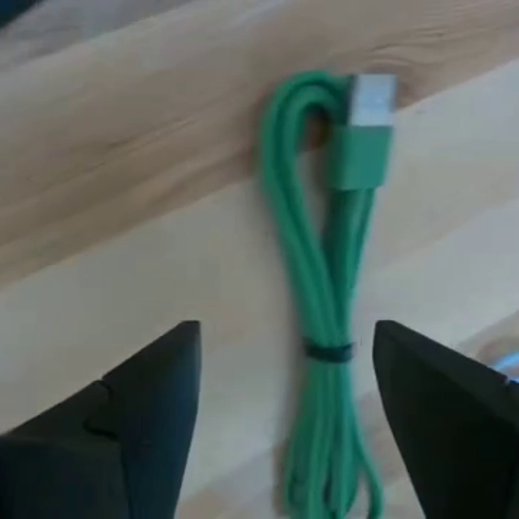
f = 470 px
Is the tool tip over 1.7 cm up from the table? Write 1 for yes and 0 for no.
1.

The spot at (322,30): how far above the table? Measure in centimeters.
0.0 cm.

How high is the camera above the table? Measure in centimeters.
11.9 cm.

